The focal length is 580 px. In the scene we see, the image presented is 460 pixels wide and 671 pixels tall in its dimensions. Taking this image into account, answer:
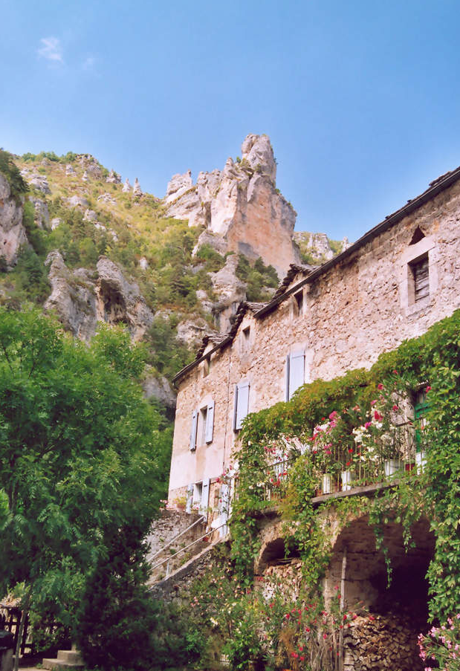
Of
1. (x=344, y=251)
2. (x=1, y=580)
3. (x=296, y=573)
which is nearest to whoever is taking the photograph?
(x=1, y=580)

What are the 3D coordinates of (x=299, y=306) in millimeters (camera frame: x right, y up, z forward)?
(1791, 744, 14903)

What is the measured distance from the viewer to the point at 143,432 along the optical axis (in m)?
18.5

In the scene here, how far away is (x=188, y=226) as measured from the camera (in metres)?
68.1

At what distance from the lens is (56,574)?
8.60m

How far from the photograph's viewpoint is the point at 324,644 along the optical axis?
8.87 m

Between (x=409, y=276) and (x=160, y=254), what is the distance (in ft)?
150

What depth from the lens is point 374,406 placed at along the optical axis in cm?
915

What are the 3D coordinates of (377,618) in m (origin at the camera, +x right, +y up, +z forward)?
(2.34, -4.50, 9.21)

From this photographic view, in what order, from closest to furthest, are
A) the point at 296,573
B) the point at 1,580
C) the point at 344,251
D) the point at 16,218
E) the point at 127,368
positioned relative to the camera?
the point at 1,580
the point at 296,573
the point at 344,251
the point at 127,368
the point at 16,218

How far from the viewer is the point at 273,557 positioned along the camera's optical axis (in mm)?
11786

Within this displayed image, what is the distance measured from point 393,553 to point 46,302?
88.5 feet

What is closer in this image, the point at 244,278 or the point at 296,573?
the point at 296,573

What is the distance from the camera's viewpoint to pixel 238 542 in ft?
39.6

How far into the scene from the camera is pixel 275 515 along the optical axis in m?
11.5

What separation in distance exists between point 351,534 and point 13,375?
237 inches

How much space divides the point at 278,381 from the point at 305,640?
696 centimetres

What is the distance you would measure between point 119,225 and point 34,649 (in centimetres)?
5431

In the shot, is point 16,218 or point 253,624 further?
point 16,218

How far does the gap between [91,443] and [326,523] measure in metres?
4.15

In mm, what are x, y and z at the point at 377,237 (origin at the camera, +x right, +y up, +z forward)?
(3154, 2103, 12470)

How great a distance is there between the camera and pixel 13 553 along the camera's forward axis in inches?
356

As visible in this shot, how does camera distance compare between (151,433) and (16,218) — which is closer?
(151,433)
